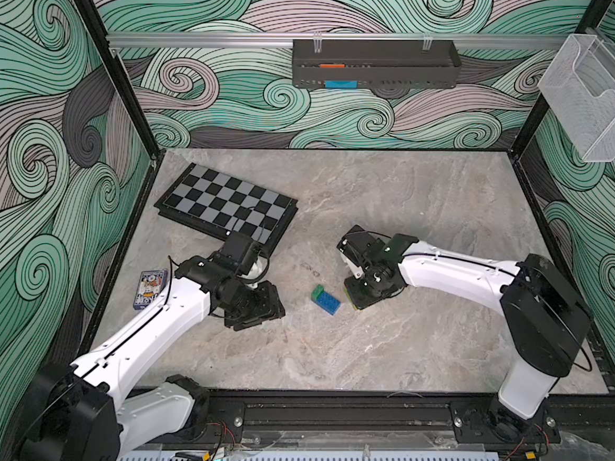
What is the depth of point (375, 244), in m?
0.71
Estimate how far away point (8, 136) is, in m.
0.69
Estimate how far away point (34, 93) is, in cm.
75.5
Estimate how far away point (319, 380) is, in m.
0.81
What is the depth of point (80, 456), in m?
0.39
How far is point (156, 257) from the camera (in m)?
0.99
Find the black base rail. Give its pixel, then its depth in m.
(245, 420), 0.752 m
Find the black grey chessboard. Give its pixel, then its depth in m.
(235, 211), 1.033 m
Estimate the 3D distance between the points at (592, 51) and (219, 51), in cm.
91.6
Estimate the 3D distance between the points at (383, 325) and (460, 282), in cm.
38.8
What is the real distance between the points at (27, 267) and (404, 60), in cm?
93.7
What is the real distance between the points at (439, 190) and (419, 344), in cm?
46.2
